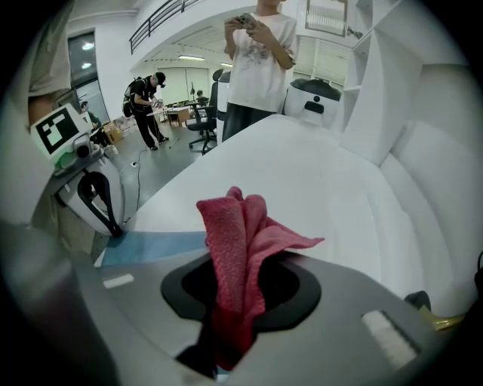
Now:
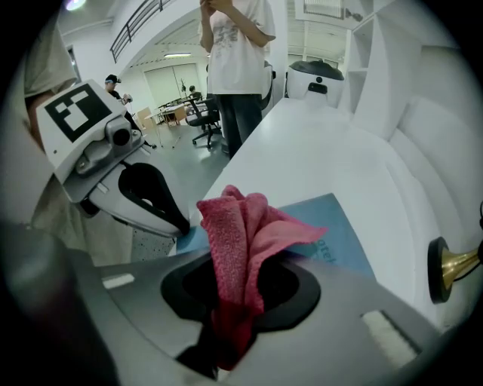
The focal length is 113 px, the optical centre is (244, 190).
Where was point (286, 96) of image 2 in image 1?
[283, 112]
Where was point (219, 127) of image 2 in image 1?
[216, 134]
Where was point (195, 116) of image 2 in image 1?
[195, 121]
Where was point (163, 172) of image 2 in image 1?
[110, 181]
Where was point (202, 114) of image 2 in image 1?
[202, 119]
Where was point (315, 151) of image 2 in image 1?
[271, 172]
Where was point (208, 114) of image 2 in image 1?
[207, 121]
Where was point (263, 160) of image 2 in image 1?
[207, 178]
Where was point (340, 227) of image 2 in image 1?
hidden
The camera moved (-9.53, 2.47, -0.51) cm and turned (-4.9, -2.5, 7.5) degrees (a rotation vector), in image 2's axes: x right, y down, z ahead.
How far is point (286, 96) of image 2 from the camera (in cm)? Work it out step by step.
Same point in image 1: (283, 112)
Lens distortion: too large to triangulate
Depth ≈ 91.0 cm
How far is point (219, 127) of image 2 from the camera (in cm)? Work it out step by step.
Same point in image 1: (216, 134)
Lens distortion: too large to triangulate
Depth ≈ 173.4 cm
